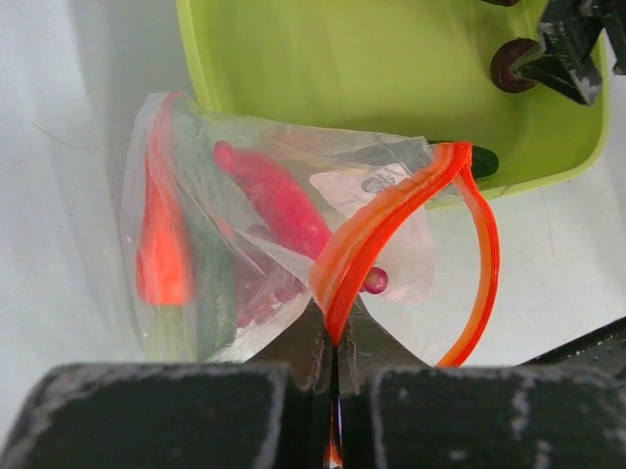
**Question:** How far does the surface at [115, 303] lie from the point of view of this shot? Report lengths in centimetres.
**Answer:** In this image, the depth of the surface at [115, 303] is roughly 33.4 cm.

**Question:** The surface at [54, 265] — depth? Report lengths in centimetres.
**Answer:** The surface at [54, 265] lies at roughly 32.4 cm from the camera.

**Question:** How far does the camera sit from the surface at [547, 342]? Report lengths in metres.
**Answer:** The surface at [547, 342] lies at roughly 0.439 m from the camera.

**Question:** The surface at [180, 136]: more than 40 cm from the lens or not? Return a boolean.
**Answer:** False

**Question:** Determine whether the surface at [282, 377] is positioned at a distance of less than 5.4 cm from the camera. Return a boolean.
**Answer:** True

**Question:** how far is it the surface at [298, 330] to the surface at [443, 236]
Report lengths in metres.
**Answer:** The direct distance between the surface at [298, 330] and the surface at [443, 236] works out to 0.333 m.

